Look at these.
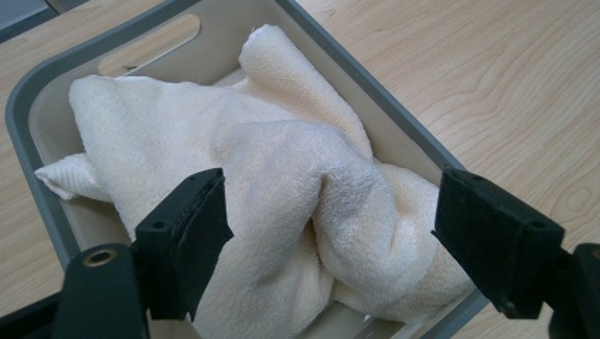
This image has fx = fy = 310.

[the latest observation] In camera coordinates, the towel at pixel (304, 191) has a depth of 0.128 metres.
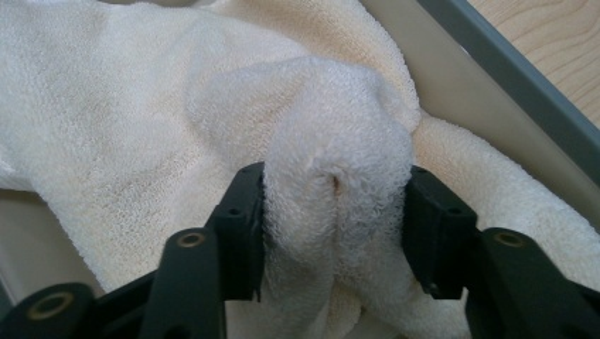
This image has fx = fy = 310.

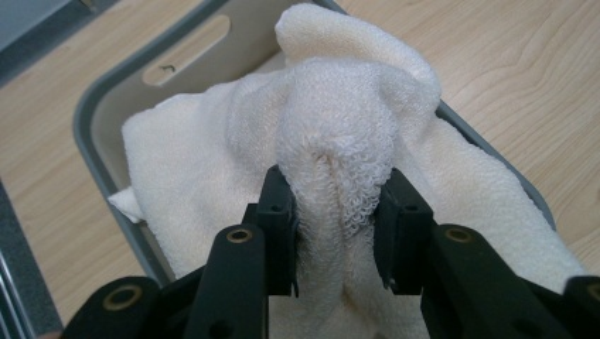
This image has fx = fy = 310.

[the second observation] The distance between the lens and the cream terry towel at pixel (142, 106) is 0.127 metres.
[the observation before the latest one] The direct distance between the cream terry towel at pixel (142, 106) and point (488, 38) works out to 0.133 metres.
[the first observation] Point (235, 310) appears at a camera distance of 0.133 metres.
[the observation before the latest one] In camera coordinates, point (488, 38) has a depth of 0.102 metres.
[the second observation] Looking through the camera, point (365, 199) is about 0.080 metres away.
